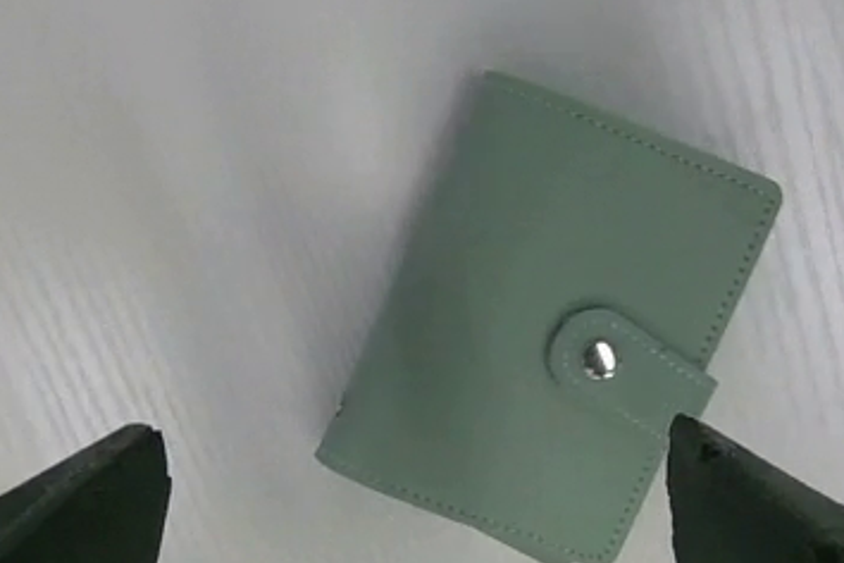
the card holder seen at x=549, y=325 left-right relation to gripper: Right
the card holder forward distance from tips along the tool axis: 62 mm
